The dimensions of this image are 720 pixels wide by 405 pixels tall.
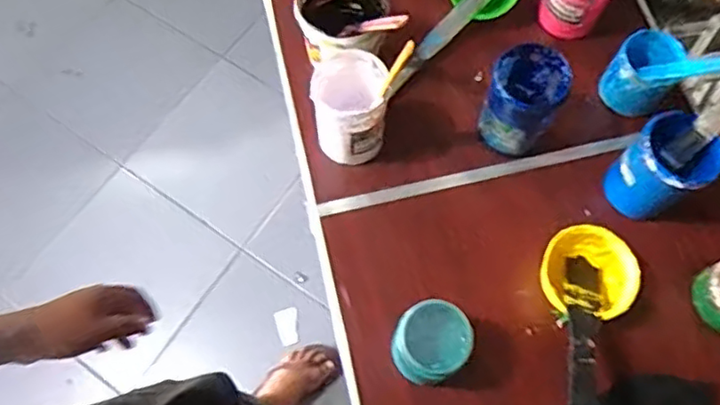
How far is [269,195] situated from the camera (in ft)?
5.544

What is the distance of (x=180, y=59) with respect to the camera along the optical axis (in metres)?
1.755

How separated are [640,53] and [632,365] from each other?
432mm

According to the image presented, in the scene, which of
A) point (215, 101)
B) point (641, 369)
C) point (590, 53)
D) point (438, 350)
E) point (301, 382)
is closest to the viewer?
point (438, 350)

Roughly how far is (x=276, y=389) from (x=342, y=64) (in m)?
0.843

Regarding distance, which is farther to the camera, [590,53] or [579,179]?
[590,53]

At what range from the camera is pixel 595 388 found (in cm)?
74.4

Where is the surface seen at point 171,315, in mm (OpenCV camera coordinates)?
(-439, 258, 1515)

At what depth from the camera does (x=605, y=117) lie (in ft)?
2.927

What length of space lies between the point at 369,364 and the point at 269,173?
0.991 m

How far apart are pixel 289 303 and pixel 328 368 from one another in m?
0.170

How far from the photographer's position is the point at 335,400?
1.395 metres

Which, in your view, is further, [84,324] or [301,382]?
[301,382]

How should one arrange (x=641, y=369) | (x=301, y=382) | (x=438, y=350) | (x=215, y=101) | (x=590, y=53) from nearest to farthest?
(x=438, y=350), (x=641, y=369), (x=590, y=53), (x=301, y=382), (x=215, y=101)

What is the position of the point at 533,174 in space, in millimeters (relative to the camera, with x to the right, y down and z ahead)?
(243, -41, 869)

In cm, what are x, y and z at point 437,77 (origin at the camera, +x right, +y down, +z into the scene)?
(11.7, -18.9, 92.2)

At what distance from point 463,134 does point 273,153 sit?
2.926 ft

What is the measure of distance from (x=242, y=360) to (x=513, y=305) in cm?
80.2

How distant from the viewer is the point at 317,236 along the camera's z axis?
841 millimetres

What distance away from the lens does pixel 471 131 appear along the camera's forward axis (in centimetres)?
89.9

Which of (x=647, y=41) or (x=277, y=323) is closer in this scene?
(x=647, y=41)

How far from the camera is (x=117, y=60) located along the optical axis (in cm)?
171.8

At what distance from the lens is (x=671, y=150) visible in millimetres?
771
